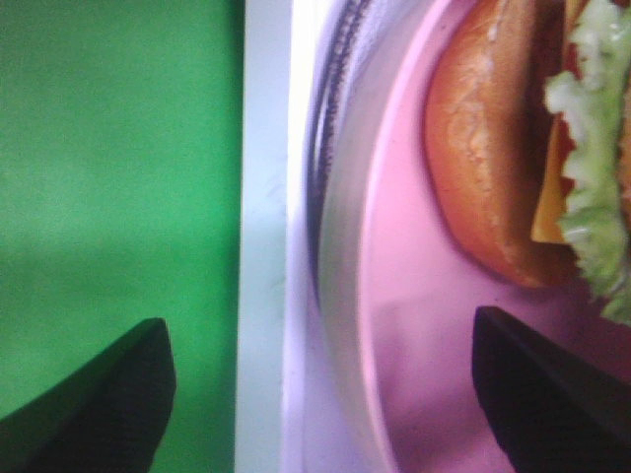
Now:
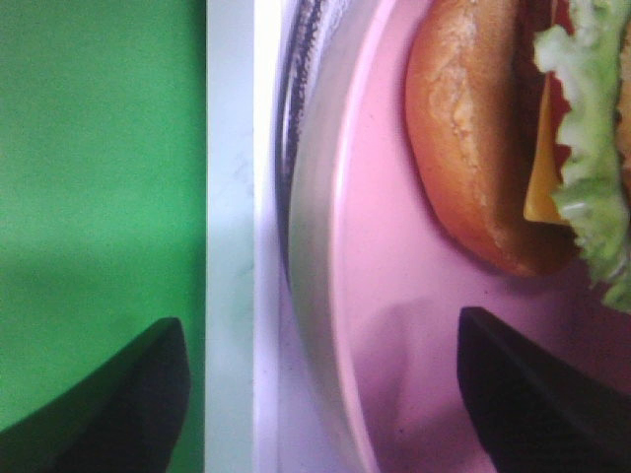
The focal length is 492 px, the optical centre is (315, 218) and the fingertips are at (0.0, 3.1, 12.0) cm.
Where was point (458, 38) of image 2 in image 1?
[476, 75]
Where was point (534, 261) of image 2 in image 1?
[543, 275]
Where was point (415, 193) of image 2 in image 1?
[433, 211]
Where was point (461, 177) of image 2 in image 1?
[476, 199]
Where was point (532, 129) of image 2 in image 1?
[542, 160]
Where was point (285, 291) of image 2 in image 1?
[313, 303]
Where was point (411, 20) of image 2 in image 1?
[434, 50]
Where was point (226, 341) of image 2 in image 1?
[257, 342]
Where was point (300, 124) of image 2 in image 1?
[332, 150]
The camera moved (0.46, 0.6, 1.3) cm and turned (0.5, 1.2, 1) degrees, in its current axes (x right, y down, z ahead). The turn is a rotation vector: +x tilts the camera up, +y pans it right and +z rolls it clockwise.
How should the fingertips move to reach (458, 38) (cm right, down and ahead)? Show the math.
Same point in image 1: (476, 75)
Lens distortion: small
Corrected for the turn = (476, 75) rotated by (-0.5, -1.2, -1) degrees = (462, 78)
Parallax in y = 78 − 38 = 40 px
Pixels from centre = 78 − 218 = -140 px
Depth = (focal length × move down − pixels from centre × move ahead) ÷ parallax = (492 × 0.6 − (-140) × 1.3) ÷ 40 = (295.2 − (-182)) ÷ 40 = 477.2 ÷ 40 = 11.9 cm
Right of the camera = (x − centre x) × depth ÷ focal length = (458 − 315) × 11.9 ÷ 492 = 3.5 cm
Down from the camera = (y − centre y) × depth ÷ focal length = (38 − 218) × 11.9 ÷ 492 = -4.4 cm
From the fingertips = (right, down, depth) − fingertips = (3.5, -4.4, 11.9) − (0.0, 3.1, 12.0) = (3.5, -7.5, -0.1) cm
Is that point where the fingertips would close? no
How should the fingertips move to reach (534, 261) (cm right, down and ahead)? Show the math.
Same point in image 1: (543, 275)
Lens distortion: small
Corrected for the turn = (543, 275) rotated by (-0.5, -1.2, -1) degrees = (532, 275)
Parallax in y = 275 − 261 = 14 px
Pixels from centre = 275 − 218 = 57 px
Depth = (focal length × move down − pixels from centre × move ahead) ÷ parallax = (492 × 0.6 − 57 × 1.3) ÷ 14 = (295.2 − 74.1) ÷ 14 = 221.1 ÷ 14 = 15.8 cm
Right of the camera = (x − centre x) × depth ÷ focal length = (534 − 315) × 15.8 ÷ 492 = 7.0 cm
Down from the camera = (y − centre y) × depth ÷ focal length = (261 − 218) × 15.8 ÷ 492 = 1.4 cm
From the fingertips = (right, down, depth) − fingertips = (7.0, 1.4, 15.8) − (0.0, 3.1, 12.0) = (7.0, -1.7, 3.8) cm
Is that point where the fingertips would close? no
